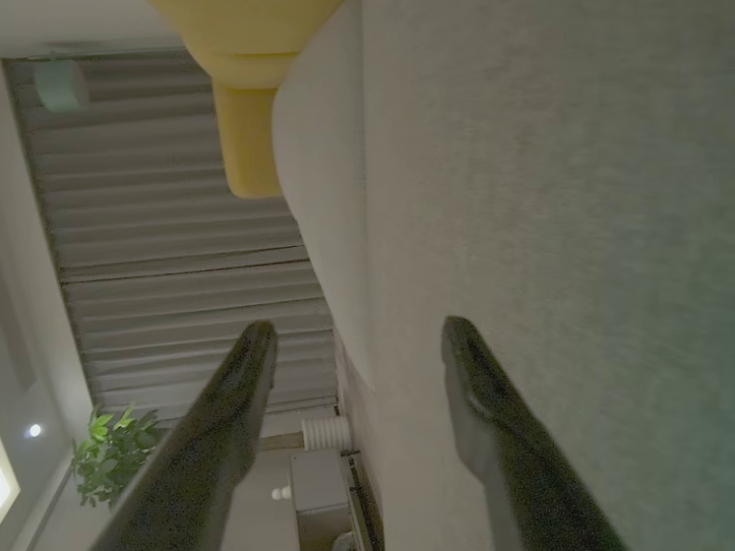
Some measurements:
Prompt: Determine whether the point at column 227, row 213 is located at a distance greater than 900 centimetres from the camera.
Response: Nope.

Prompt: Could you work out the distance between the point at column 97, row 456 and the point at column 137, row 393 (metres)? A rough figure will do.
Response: Close to 0.81 metres.

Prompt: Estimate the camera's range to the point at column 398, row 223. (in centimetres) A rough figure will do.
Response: I'd say 30 centimetres.

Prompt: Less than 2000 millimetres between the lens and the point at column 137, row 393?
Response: Nope.

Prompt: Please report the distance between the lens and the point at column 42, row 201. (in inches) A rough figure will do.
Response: Depth: 134 inches.

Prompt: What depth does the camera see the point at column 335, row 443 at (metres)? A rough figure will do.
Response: 3.46 metres, roughly.

